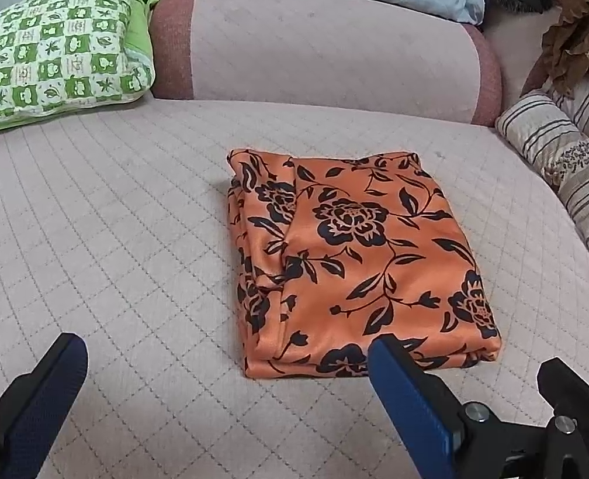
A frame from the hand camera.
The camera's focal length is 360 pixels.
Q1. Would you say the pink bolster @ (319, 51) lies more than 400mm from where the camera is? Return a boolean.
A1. True

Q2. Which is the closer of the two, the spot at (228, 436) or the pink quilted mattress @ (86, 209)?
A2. Pretty sure it's the spot at (228, 436).

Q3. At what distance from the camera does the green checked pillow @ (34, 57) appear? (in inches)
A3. 19in or so.

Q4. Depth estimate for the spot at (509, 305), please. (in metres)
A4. 0.42m.

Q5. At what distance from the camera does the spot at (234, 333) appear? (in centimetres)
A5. Close to 34cm.

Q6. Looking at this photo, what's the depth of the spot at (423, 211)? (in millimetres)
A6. The depth is 426mm.

